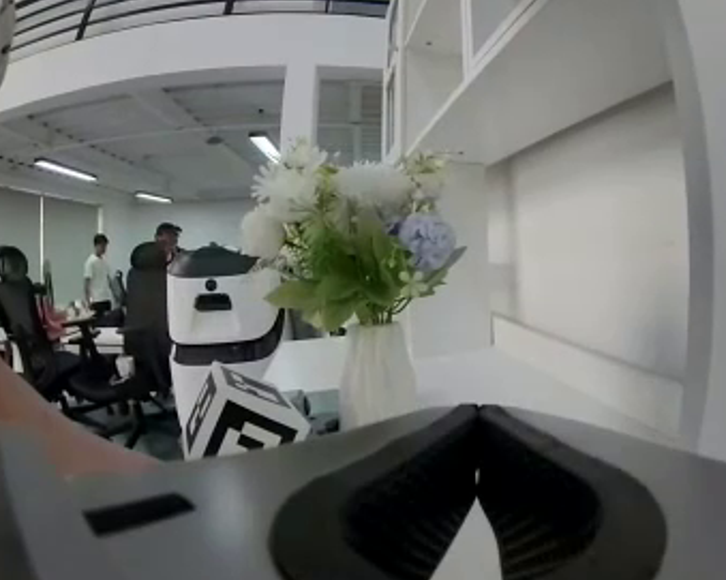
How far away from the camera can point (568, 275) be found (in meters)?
0.564

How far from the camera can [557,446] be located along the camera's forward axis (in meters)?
0.072

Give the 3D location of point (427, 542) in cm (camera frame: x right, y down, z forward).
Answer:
(1.3, 7.7, 8.6)

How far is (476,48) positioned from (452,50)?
47.2cm

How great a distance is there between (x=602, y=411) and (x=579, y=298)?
233 mm

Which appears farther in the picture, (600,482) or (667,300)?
(667,300)

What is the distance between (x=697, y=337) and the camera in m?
0.106

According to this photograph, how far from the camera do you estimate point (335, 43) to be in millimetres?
1908

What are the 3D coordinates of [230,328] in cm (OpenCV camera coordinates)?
(-57.2, 16.6, 145.5)

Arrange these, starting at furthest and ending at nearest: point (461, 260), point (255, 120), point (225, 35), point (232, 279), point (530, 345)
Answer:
point (255, 120) → point (225, 35) → point (232, 279) → point (461, 260) → point (530, 345)

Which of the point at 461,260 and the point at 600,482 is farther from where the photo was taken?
the point at 461,260

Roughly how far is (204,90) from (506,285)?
2967mm

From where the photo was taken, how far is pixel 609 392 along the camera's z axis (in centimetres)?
41.3

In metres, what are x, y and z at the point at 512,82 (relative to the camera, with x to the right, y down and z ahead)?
(0.177, -0.274, 0.338)

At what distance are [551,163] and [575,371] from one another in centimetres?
44.7

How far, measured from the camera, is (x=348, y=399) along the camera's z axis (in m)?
0.286

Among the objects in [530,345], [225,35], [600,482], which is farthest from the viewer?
[225,35]

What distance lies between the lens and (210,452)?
22.1 centimetres

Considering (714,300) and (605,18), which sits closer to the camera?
(714,300)

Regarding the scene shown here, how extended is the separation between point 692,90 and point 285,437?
32.5 cm

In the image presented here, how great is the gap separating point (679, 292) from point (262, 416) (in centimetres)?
49.9

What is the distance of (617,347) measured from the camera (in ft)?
1.422

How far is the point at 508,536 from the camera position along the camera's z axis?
0.277 ft
